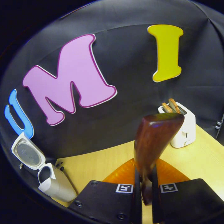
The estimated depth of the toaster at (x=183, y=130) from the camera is 11.5 inches.
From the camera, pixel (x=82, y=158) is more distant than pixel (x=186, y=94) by 7.8 inches.
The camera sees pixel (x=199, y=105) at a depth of 15.5 inches.
